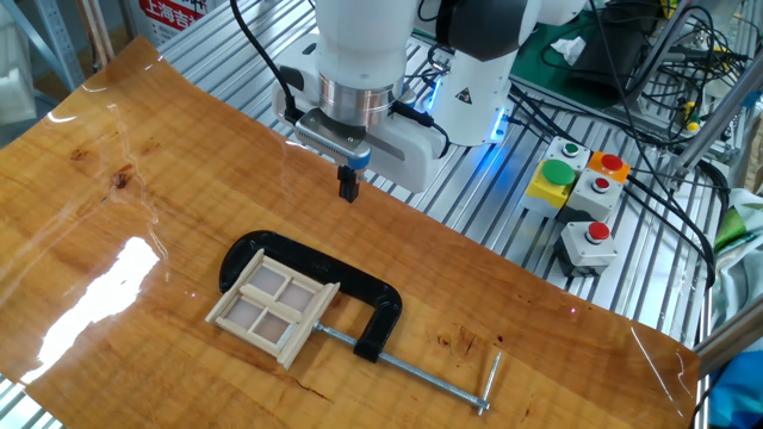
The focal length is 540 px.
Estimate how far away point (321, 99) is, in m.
0.523
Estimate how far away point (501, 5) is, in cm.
45.6
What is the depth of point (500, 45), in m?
0.486
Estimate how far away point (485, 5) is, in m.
0.461
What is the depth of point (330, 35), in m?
0.455
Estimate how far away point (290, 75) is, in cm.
53.5
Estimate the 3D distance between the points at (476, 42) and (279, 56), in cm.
19.5
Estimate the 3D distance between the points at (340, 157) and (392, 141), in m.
0.111
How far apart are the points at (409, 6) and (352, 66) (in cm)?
7.1
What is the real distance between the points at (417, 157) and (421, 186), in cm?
3.9
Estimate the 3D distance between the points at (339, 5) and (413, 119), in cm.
14.0
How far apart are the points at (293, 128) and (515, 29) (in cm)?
27.0
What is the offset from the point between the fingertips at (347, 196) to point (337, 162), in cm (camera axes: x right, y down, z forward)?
-0.8, -3.8, -5.2
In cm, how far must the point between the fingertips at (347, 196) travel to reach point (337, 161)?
6.6
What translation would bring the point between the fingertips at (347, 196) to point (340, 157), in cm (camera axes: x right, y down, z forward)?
-0.5, -4.3, -5.0
